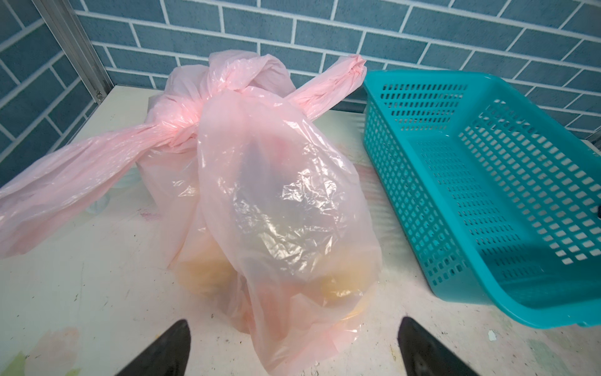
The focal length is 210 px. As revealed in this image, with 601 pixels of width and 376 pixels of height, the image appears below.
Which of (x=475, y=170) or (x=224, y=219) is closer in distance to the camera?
(x=224, y=219)

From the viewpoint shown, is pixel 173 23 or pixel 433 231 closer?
pixel 433 231

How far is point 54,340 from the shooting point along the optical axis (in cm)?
19.6

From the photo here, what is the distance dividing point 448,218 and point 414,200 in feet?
0.191

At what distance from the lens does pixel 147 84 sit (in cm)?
43.8

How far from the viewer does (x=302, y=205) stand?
0.125m

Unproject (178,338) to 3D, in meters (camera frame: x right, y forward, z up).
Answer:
(-0.044, 0.082, -0.048)

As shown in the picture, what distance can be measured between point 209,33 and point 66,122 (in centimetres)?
29.2

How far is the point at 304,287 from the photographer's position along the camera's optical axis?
0.124m

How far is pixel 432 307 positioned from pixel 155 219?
0.361 meters

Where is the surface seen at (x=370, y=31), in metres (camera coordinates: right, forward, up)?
(0.136, 0.370, 0.285)

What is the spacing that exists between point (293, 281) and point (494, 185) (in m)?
0.440

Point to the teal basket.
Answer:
[423, 77]

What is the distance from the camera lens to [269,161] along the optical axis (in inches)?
4.87

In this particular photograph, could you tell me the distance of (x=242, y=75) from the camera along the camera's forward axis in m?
0.138

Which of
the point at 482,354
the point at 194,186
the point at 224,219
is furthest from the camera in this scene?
the point at 482,354

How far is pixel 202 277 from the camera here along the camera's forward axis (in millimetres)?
177

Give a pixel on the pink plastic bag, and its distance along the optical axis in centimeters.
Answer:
[276,195], 12.1 centimeters

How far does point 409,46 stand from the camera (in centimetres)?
38.9
